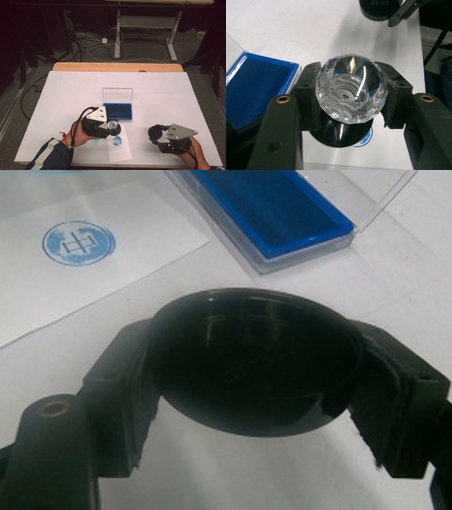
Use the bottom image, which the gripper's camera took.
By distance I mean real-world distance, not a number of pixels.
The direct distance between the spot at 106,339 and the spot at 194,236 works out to 0.098 metres.
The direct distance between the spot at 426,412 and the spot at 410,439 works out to 0.007 metres.
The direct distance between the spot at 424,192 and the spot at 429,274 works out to 0.127 metres.
